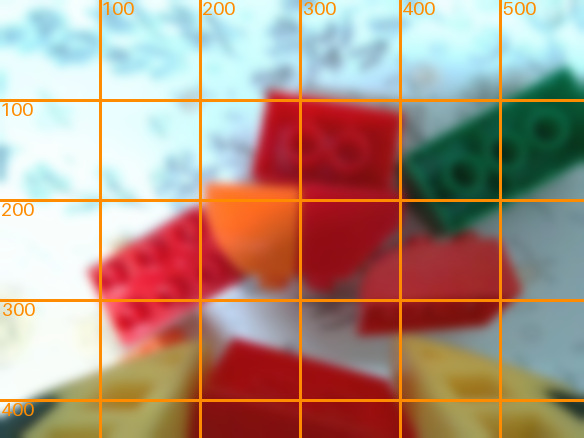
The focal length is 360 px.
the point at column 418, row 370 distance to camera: 7 centimeters
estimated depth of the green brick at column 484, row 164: 12 centimeters
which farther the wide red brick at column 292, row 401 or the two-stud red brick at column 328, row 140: the two-stud red brick
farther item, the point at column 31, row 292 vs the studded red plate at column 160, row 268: the point at column 31, row 292
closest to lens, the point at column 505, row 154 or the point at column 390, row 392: the point at column 390, row 392
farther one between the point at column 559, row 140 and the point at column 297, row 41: the point at column 297, row 41
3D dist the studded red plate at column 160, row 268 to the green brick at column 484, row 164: 12 centimeters
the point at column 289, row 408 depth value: 8 centimeters
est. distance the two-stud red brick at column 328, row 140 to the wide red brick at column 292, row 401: 9 centimeters
